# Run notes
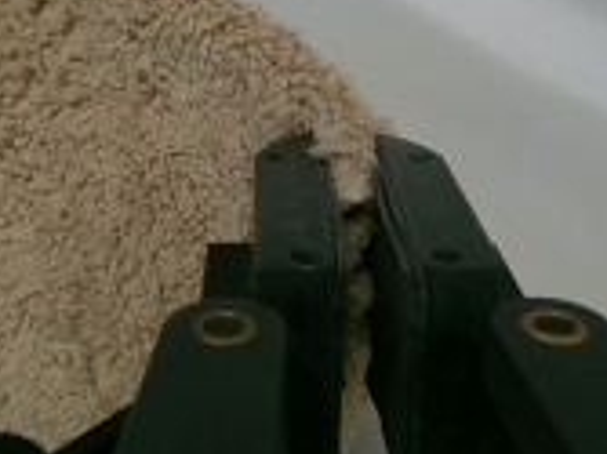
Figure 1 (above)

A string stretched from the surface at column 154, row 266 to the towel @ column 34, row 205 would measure 3.6cm.
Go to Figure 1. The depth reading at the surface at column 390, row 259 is 8.6cm.
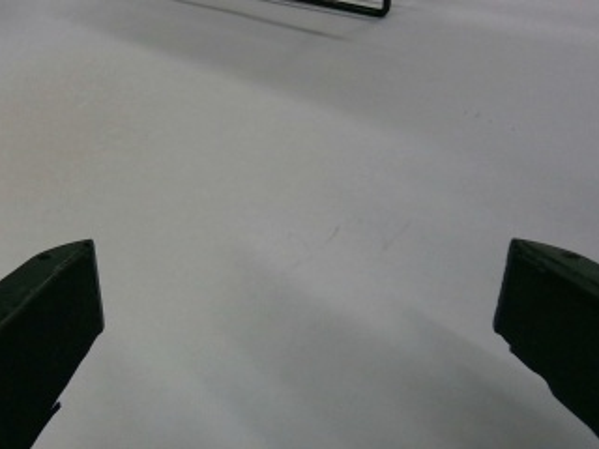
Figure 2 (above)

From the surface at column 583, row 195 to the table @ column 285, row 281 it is 10.6cm.
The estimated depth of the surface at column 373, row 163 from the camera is 17.1cm.
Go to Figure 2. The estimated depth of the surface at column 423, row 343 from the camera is 12.5cm.
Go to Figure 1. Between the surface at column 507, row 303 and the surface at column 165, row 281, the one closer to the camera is the surface at column 507, row 303.
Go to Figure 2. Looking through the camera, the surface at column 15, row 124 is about 23.1cm away.
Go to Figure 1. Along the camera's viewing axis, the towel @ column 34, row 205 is 16.4cm out.
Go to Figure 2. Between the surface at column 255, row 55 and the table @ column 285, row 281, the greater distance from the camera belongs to the surface at column 255, row 55.
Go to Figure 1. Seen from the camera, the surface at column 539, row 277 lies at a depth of 15.5cm.
